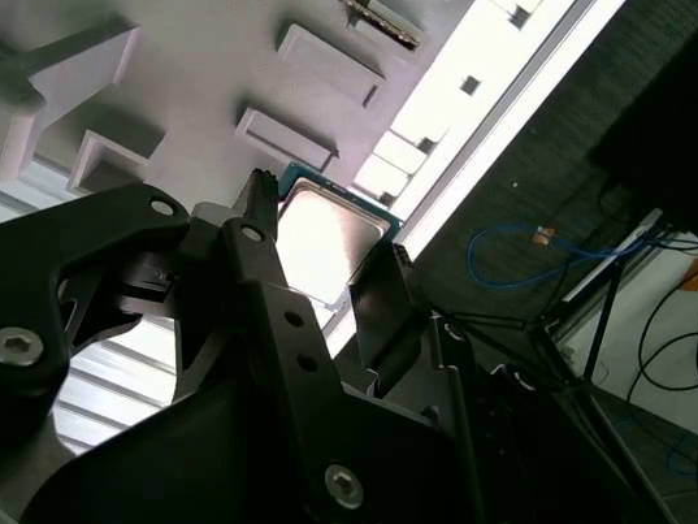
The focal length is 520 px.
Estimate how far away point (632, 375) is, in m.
1.351
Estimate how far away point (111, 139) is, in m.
0.262
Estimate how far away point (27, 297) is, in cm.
7.2
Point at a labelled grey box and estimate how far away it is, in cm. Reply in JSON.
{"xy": [336, 68], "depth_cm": 26.5}
